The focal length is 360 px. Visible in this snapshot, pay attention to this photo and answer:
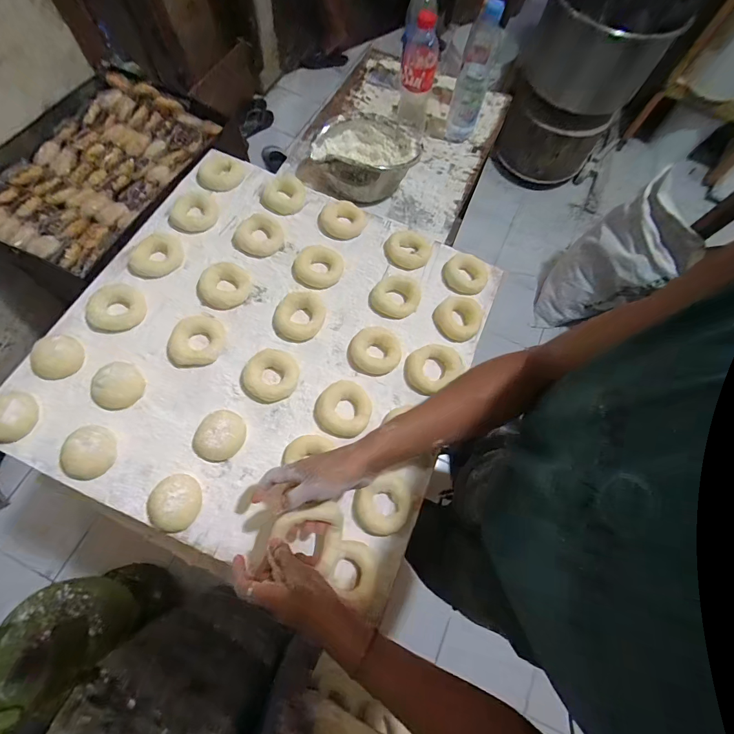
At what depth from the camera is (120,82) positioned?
3.665 ft

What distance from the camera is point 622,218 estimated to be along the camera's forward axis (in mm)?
1184

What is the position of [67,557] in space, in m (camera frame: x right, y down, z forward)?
(-0.979, 0.624, 1.181)

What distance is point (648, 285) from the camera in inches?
46.78

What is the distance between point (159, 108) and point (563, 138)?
1577 millimetres

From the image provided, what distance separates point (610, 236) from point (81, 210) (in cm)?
160.4

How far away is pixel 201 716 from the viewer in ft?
2.03

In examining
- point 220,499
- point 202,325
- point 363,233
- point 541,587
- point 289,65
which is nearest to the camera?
point 541,587

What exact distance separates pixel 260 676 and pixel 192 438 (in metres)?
0.63

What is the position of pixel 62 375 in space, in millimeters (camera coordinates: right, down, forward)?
(-412, 11, 490)

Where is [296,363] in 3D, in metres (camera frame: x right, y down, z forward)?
(-0.102, -0.005, 0.525)

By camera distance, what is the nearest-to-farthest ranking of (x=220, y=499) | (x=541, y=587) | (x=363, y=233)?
(x=541, y=587), (x=220, y=499), (x=363, y=233)

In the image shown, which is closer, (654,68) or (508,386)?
(508,386)

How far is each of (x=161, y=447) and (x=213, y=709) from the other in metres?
0.53

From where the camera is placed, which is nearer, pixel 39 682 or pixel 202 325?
pixel 202 325

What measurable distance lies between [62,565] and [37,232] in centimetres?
102.8

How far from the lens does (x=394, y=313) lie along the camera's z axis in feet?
1.87

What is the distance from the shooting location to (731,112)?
5.755ft

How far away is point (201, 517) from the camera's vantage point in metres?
0.45

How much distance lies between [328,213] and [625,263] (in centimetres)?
107.2

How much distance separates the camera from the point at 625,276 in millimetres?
1189

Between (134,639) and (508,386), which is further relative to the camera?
(134,639)

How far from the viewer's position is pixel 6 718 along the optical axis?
0.63 metres
